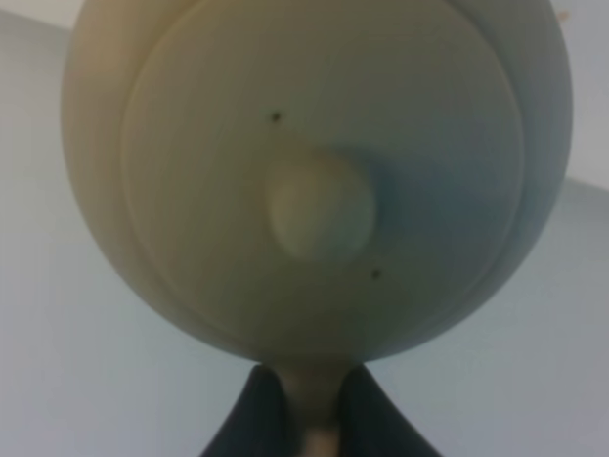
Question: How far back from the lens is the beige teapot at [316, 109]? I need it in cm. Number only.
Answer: 8.8

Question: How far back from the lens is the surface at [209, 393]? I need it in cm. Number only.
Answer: 25.9

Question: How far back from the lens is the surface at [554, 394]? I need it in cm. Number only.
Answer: 29.0

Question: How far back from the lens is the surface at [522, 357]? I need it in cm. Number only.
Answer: 28.6

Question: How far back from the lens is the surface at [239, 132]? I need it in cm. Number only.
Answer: 8.9

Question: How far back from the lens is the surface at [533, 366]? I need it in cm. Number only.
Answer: 28.7

